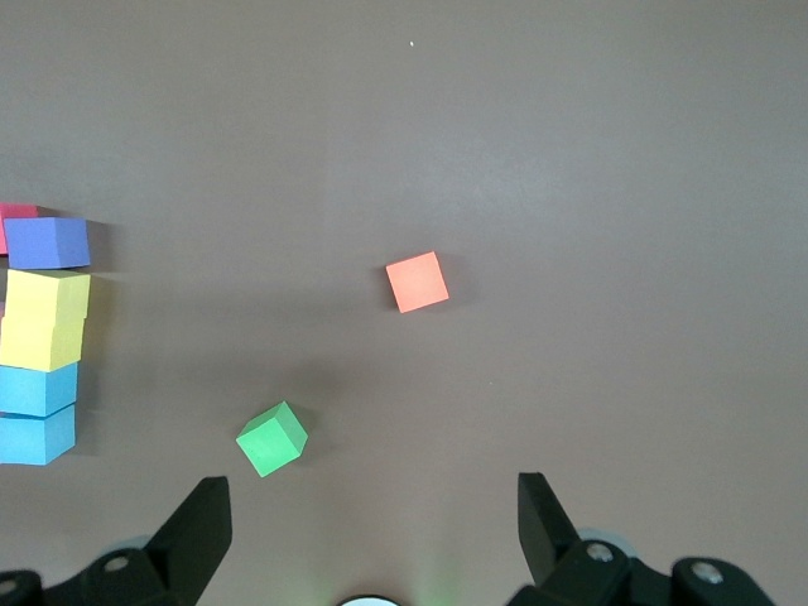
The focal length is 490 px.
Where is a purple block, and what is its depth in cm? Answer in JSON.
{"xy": [46, 243], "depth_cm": 57.8}
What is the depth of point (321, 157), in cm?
62.6
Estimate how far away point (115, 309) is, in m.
0.65
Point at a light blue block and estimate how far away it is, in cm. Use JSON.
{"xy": [29, 392], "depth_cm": 60.9}
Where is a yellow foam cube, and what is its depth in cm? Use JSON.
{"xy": [52, 297], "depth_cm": 58.6}
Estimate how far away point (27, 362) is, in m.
0.60
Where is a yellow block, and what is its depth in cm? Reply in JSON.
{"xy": [32, 344], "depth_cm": 59.5}
